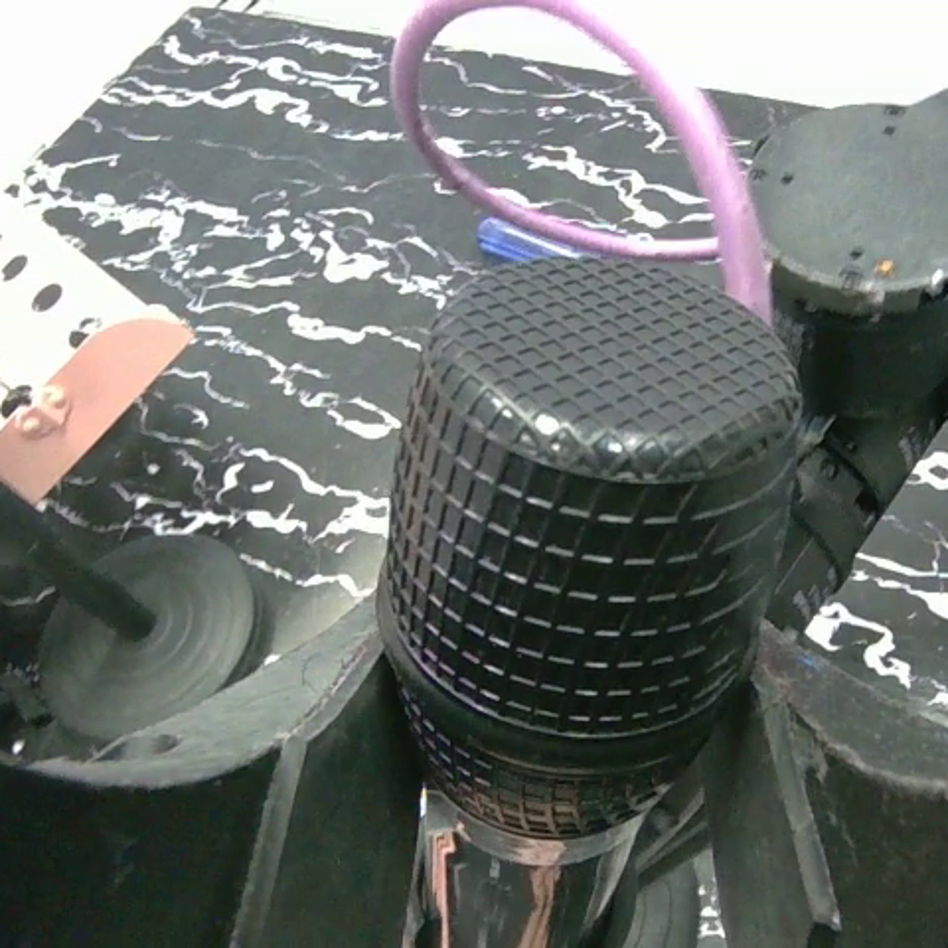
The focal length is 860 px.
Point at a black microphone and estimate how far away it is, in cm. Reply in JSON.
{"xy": [589, 504], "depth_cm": 7.4}
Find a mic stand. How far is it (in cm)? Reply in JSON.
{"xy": [153, 636], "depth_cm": 39.7}
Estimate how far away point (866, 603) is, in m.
0.402
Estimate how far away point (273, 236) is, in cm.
56.5
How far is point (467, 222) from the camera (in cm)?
55.8
